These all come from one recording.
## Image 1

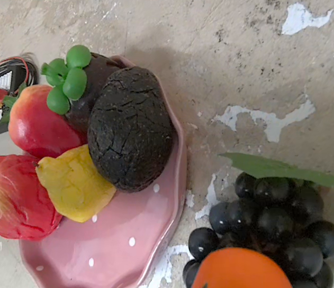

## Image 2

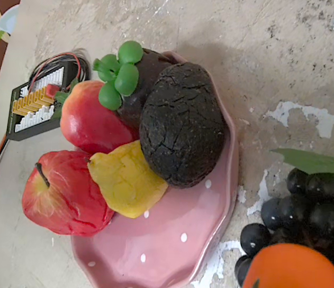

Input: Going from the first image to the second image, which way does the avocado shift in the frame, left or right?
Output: Right
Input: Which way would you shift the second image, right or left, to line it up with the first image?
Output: Left
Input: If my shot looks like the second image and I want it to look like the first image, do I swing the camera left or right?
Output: Right
